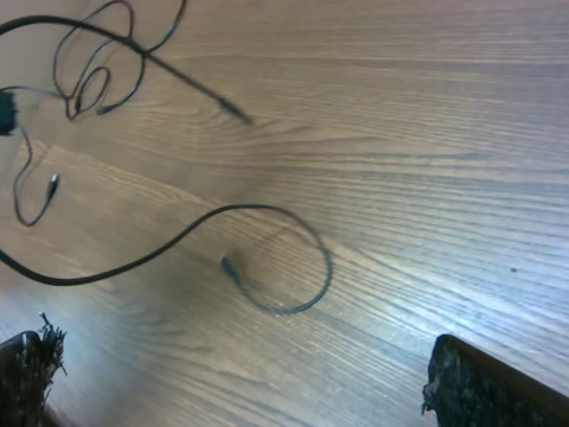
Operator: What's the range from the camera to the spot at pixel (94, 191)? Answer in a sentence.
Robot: The spot at pixel (94, 191) sits about 24.0 inches away.
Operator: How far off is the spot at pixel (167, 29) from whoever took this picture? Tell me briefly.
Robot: Looks like 25.5 inches.
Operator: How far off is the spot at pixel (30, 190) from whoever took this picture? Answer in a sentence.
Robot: That's 27.4 inches.
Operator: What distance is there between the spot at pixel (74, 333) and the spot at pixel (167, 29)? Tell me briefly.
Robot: Best guess: 20.6 inches.
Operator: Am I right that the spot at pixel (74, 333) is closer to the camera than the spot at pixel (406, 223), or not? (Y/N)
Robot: N.
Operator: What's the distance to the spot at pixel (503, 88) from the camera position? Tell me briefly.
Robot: About 15.2 inches from the camera.
